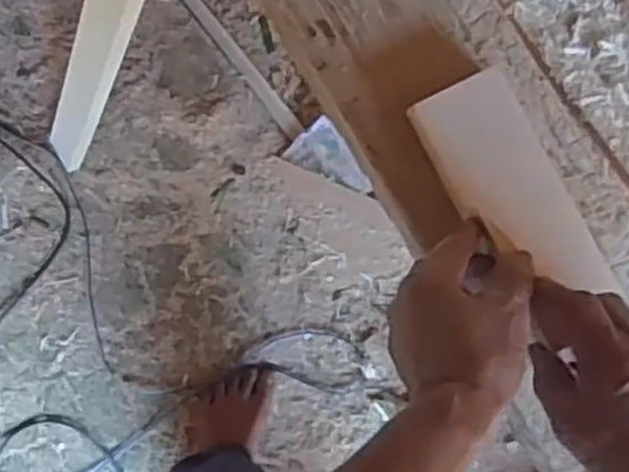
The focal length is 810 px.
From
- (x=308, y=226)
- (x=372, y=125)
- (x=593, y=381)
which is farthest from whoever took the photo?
(x=308, y=226)

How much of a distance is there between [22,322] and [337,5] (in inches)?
32.21

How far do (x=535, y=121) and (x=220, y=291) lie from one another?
0.727m

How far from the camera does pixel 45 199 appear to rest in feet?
4.039

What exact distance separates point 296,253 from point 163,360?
0.868 feet

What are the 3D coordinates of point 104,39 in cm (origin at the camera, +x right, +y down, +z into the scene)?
(-23.1, -21.5, 86.6)

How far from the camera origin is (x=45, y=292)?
1.219 m

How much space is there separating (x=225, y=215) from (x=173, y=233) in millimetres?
85

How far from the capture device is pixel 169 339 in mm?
1237

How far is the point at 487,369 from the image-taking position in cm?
46.7

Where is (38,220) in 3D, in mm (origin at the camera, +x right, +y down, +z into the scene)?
(-437, -24, 1230)

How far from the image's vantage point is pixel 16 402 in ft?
3.915

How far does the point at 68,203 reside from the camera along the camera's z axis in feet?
4.046

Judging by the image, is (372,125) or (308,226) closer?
(372,125)

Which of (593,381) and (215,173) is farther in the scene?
(215,173)

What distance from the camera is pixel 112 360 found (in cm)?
122.5

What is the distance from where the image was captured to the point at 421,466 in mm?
426

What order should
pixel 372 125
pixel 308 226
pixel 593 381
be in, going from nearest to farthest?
pixel 593 381
pixel 372 125
pixel 308 226

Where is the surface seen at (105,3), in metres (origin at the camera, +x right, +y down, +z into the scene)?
(-0.216, -0.239, 0.818)

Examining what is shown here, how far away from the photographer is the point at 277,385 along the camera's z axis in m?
1.253

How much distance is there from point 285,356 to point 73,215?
0.398 metres

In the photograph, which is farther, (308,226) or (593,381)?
(308,226)

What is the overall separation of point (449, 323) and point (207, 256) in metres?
0.808
